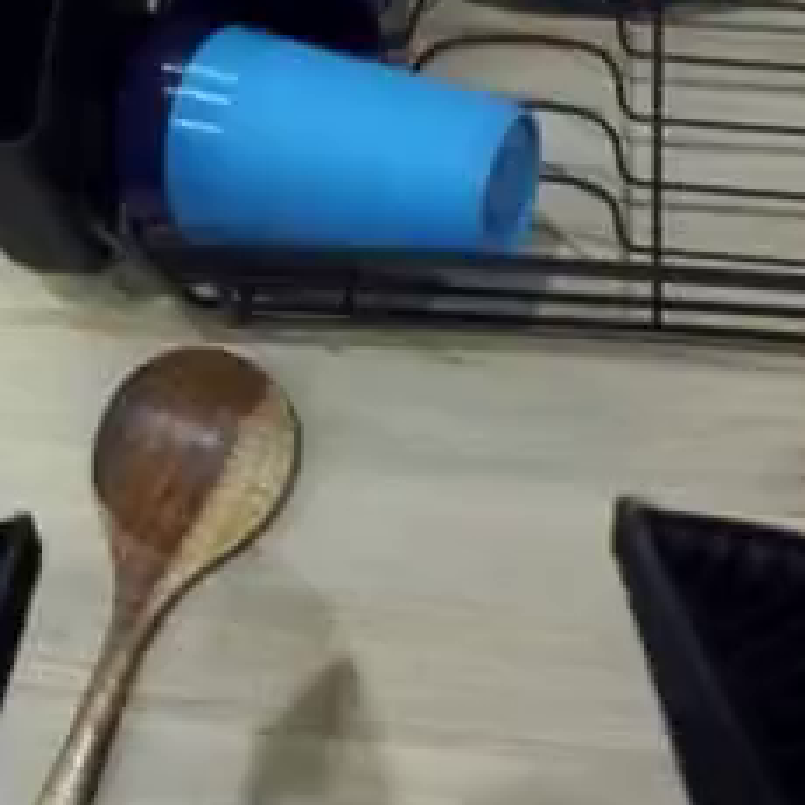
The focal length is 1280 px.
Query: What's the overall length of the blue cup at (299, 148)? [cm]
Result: About 13.1 cm.
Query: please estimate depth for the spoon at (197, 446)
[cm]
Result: About 44.7 cm.
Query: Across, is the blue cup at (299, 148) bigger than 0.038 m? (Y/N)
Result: Y.
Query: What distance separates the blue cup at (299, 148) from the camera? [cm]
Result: About 38.7 cm.
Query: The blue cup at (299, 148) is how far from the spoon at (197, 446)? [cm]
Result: About 11.5 cm.
